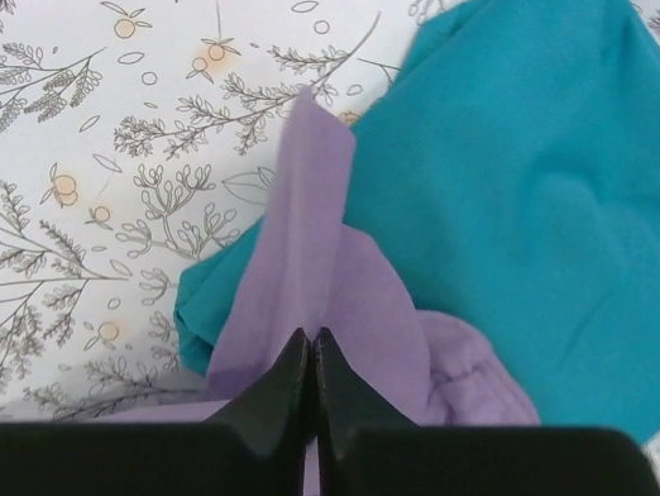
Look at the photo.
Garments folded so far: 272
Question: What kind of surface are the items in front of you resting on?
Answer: A white surface with a botanical print

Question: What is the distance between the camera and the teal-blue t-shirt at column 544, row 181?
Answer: Around 21.1 cm

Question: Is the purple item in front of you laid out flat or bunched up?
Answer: Bunched up

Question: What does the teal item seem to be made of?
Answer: Soft fabric

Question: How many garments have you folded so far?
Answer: I have folded 272 garments so far.

